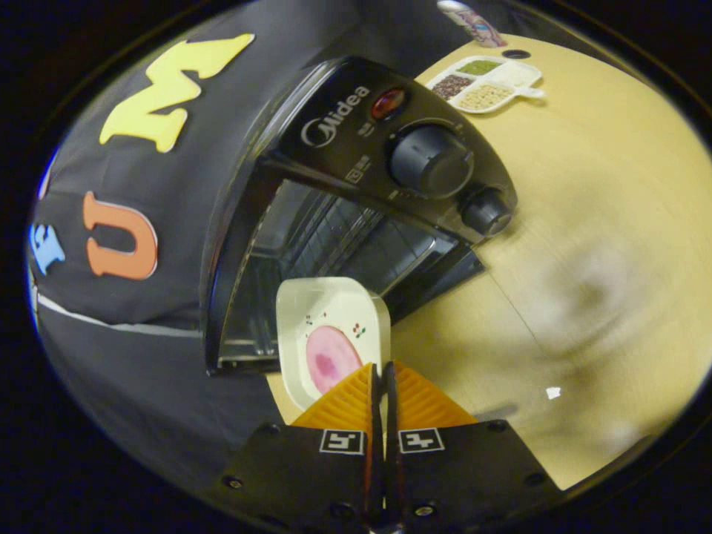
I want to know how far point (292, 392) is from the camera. About 20.6 centimeters
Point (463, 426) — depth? About 5.6 centimeters
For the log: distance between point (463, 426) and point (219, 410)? About 79.5 centimeters
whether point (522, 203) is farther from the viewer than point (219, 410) No
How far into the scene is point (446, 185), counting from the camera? About 9.3 centimeters
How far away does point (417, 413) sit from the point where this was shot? About 7.6 centimeters
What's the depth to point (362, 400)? About 9.2 centimeters
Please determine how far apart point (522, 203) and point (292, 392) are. About 29.9 centimeters
